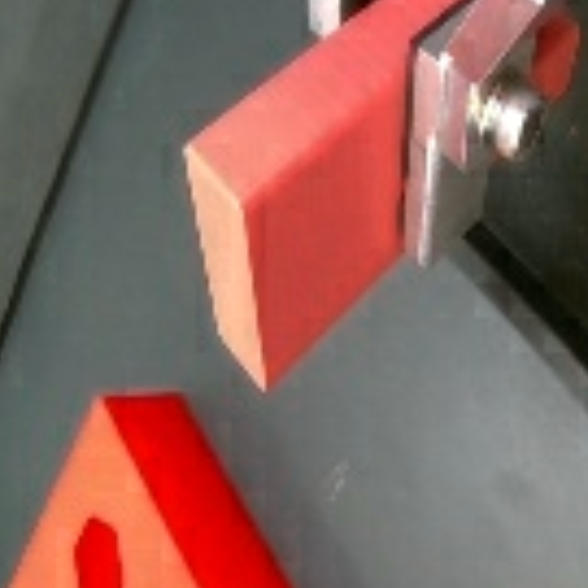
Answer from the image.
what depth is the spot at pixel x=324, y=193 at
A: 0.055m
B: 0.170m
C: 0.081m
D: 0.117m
D
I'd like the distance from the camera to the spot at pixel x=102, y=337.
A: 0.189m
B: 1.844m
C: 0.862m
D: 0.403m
D
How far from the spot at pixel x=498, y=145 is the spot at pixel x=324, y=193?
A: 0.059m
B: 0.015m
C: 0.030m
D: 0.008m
C
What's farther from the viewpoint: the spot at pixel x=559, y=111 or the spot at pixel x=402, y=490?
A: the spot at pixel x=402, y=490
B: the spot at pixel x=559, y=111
A
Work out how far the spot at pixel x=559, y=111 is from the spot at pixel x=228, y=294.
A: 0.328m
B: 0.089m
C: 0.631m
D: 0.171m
D
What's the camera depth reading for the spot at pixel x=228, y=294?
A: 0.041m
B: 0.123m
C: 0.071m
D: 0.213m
B
